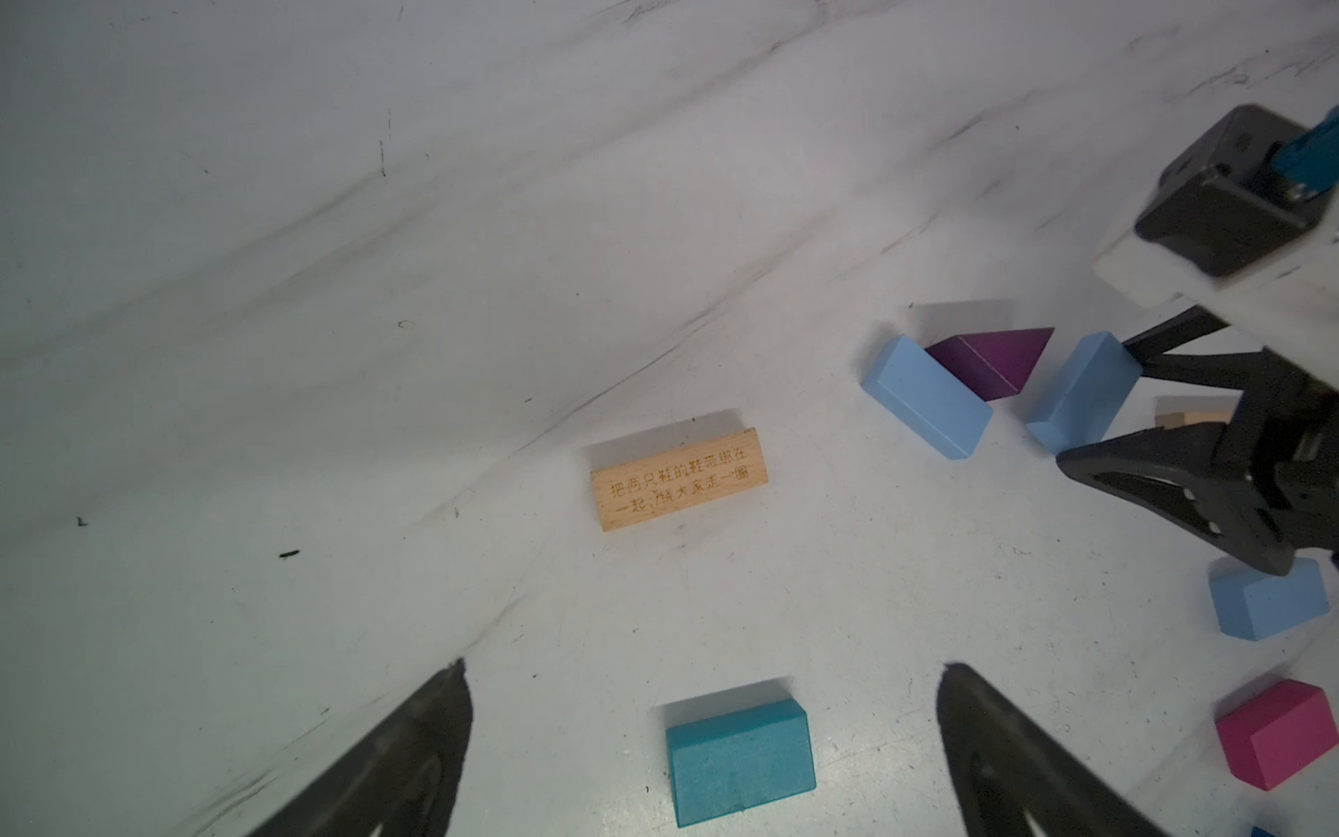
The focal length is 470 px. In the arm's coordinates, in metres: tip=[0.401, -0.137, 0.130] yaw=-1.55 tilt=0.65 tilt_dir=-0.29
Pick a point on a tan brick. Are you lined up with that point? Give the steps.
Tan brick: pixel (680, 480)
Going straight down, the gripper lands at: (625, 582)
Error right in the picture: about 0.022 m
Error up in the picture: about 0.041 m
Picture right, in the arm's axes = (cos(yaw), sin(yaw)) = (cos(-1.55), sin(-1.55)) = (0.021, -1.000)
Picture up, in the arm's axes = (-sin(yaw), cos(yaw)) = (1.000, 0.021)
Move = error right * picture right + error up * picture up = 0.022 * (0.021, -1.000) + 0.041 * (1.000, 0.021) = (0.041, -0.021) m
New position = tip + move = (0.401, -0.137) + (0.041, -0.021) = (0.442, -0.158) m
Length of the move = sqrt(0.041^2 + (-0.021)^2) = 0.046 m
Lined up (within 0.02 m)? 0.046 >= 0.02, so no
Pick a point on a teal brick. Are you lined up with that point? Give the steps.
Teal brick: pixel (738, 761)
Going straight down, the gripper lands at: (625, 582)
Error right in the picture: about 0.046 m
Error up in the picture: about -0.066 m
Picture right, in the arm's axes = (cos(yaw), sin(yaw)) = (cos(-1.55), sin(-1.55)) = (0.021, -1.000)
Picture up, in the arm's axes = (-sin(yaw), cos(yaw)) = (1.000, 0.021)
Move = error right * picture right + error up * picture up = 0.046 * (0.021, -1.000) + (-0.066) * (1.000, 0.021) = (-0.065, -0.047) m
New position = tip + move = (0.401, -0.137) + (-0.065, -0.047) = (0.336, -0.184) m
Length of the move = sqrt((-0.065)^2 + (-0.047)^2) = 0.080 m
Lined up (within 0.02 m)? 0.080 >= 0.02, so no
